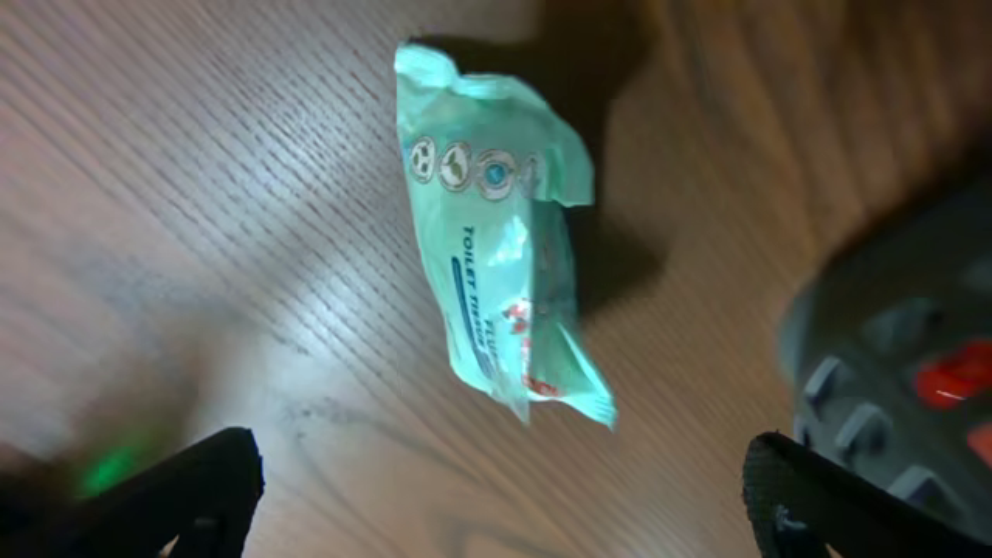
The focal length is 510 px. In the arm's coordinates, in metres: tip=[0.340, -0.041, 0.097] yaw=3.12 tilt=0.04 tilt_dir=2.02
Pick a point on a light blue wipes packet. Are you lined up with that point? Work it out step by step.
Light blue wipes packet: pixel (498, 165)
Spot straight below the gripper: (493, 303)
Error right in the image ≈ 0.001 m
Error up in the image ≈ 0.039 m
Image right, in the arm's axes = (cos(yaw), sin(yaw)) = (cos(3.12), sin(3.12)) = (-1.000, 0.022)
Image up, in the arm's axes = (-sin(yaw), cos(yaw)) = (-0.022, -1.000)
Move = error right × image right + error up × image up = 0.001 × (-1.000, 0.022) + 0.039 × (-0.022, -1.000) = (-0.002, -0.039) m
Goal = tip + move = (0.340, -0.041) + (-0.002, -0.039) = (0.338, -0.080) m
Distance to move = √((-0.002)² + (-0.039)²) = 0.039 m
Lined up (within 0.02 m)? 0.039 ≥ 0.02, so no
